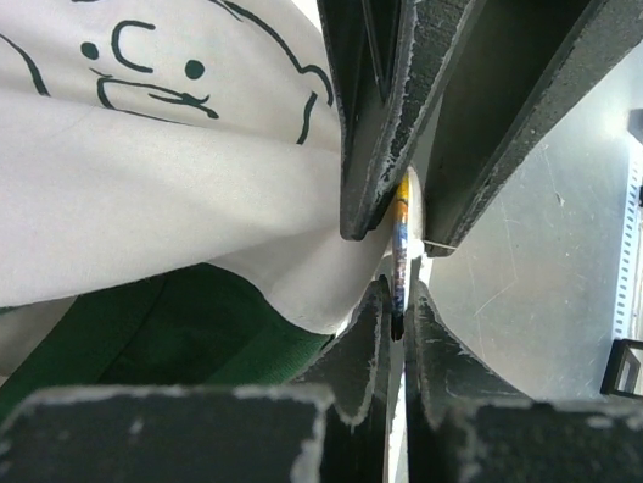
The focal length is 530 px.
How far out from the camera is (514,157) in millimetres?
115

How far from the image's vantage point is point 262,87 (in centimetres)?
28.3

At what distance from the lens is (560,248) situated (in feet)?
1.660

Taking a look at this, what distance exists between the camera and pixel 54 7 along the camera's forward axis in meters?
0.225

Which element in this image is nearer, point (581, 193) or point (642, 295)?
point (581, 193)

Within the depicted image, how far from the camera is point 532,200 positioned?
1.551 feet

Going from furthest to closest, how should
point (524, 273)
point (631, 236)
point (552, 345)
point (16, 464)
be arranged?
point (631, 236), point (552, 345), point (524, 273), point (16, 464)

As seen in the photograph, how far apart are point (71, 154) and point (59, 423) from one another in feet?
0.670

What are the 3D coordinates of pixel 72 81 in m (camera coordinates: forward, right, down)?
(0.229, -0.100, -0.065)

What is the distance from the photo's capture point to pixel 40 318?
0.235 meters

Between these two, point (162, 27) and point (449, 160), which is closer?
point (449, 160)

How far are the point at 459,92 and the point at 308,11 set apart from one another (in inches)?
8.42

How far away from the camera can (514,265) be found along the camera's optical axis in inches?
18.00

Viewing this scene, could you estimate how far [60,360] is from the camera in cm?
23.6

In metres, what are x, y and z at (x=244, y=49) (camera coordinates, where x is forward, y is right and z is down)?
(0.279, -0.039, -0.100)

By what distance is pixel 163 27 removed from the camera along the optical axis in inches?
9.93

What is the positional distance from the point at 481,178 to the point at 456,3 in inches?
1.64

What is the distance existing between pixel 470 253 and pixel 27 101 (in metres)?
0.314

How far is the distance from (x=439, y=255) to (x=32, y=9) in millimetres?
191

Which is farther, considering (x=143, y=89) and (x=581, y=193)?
(x=581, y=193)

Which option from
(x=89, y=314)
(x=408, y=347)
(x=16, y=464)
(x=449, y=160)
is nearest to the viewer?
(x=16, y=464)

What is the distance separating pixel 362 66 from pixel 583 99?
50.9 cm

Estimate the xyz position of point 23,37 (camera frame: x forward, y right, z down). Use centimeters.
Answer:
(22.0, -11.3, -7.9)
